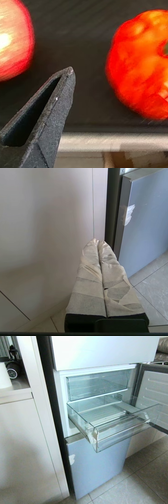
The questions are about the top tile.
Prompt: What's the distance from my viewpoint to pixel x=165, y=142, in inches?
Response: 7.0 in

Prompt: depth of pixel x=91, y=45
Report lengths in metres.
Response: 0.223 m

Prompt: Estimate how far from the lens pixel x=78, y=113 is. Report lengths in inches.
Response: 7.9 in

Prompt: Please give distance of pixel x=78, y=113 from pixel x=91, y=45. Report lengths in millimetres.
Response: 63 mm

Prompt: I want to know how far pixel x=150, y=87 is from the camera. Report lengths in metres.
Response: 0.149 m

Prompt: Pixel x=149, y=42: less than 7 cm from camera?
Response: Nope

